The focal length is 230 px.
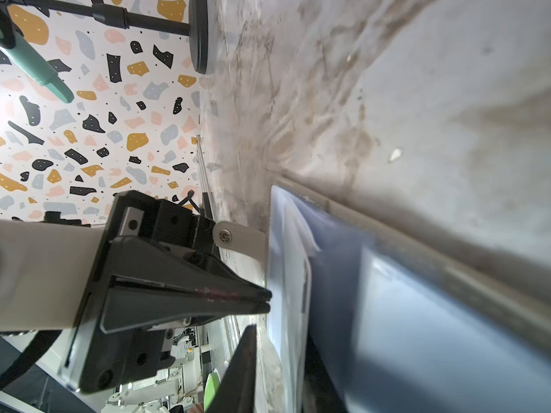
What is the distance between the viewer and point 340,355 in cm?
7.5

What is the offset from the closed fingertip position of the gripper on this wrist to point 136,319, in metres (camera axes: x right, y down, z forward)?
(-0.064, -0.002, 0.010)

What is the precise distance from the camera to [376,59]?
0.216 ft

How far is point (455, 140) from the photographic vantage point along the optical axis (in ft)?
0.159

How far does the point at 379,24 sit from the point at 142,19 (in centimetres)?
42.2

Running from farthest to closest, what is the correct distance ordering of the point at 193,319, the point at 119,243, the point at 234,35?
the point at 234,35
the point at 193,319
the point at 119,243

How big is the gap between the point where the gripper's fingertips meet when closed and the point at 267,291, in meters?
0.018

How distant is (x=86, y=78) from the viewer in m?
0.490

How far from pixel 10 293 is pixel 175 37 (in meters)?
0.557

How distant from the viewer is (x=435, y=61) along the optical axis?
0.168ft

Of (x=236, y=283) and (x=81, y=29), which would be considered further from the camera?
(x=81, y=29)

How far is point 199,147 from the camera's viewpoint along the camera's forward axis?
1.939 feet

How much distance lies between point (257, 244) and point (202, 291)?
0.222ft

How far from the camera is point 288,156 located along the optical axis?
123 mm

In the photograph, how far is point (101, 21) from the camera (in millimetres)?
331

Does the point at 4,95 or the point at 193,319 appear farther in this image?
the point at 4,95

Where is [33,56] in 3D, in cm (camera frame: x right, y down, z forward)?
(-35.4, -20.4, 33.6)

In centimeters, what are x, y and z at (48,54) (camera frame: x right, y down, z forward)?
(-44.6, -27.8, 45.0)

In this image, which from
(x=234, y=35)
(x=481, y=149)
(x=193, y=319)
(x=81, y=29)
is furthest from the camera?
(x=81, y=29)

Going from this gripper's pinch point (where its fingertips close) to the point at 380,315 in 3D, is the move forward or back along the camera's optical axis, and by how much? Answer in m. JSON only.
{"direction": "back", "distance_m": 0.033}

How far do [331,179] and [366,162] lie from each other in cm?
1.9

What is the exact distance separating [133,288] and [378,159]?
12.0 cm

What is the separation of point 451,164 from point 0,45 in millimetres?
524

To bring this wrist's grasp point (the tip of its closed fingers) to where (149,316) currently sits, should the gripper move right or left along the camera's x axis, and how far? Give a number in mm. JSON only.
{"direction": "left", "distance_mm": 58}

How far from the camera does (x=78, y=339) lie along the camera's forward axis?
112 mm

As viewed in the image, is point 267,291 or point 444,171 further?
point 267,291

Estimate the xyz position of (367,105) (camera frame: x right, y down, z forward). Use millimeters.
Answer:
(28, -29, 70)
